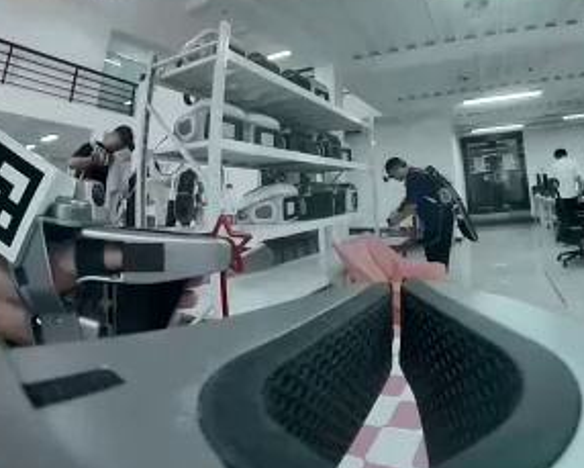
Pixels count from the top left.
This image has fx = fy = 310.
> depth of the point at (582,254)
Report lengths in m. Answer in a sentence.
It's 2.92m away.
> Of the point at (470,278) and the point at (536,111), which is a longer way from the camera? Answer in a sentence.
The point at (536,111) lies farther out.
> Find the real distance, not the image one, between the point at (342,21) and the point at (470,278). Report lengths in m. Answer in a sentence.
I get 3.33m.
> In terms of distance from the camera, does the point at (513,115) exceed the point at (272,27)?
yes
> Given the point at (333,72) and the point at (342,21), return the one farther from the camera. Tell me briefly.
Looks like the point at (333,72).
